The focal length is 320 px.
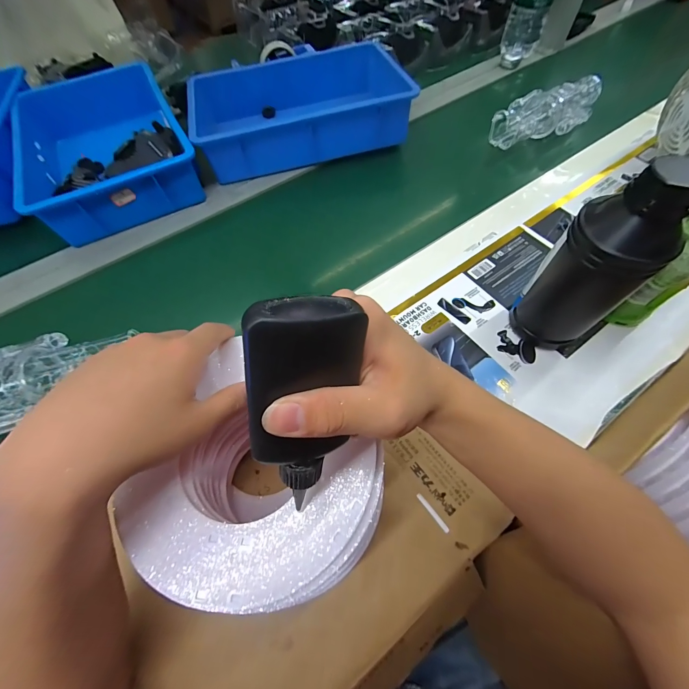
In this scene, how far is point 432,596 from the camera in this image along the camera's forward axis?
1.017 ft

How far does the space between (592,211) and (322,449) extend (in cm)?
32.4

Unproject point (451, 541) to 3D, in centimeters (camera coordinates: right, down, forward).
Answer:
(10.9, 20.1, 32.4)

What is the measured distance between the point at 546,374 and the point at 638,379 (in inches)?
4.21

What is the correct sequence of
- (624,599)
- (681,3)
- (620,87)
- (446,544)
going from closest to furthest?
1. (624,599)
2. (446,544)
3. (681,3)
4. (620,87)

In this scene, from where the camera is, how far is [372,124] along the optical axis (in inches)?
22.83

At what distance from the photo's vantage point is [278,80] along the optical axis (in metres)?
0.715

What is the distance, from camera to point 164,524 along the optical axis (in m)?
0.221

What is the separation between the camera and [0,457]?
0.159 m

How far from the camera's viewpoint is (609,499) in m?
0.223

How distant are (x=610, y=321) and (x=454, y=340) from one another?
0.692ft

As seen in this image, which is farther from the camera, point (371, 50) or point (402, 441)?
point (371, 50)

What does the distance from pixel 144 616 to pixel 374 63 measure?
0.994m

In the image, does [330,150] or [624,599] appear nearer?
[624,599]

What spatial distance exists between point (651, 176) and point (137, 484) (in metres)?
0.460

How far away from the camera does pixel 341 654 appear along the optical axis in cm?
29.0

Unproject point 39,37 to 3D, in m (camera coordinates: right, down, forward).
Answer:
(-0.750, -0.754, 0.780)

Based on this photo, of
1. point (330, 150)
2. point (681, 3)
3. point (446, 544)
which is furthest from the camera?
point (681, 3)

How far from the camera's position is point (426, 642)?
309 millimetres

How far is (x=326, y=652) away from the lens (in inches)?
11.41

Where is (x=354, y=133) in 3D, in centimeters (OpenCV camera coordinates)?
(1.9, -39.3, 59.1)

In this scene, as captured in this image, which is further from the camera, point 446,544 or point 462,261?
point 462,261

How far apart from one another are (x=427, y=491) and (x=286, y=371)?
0.889 ft
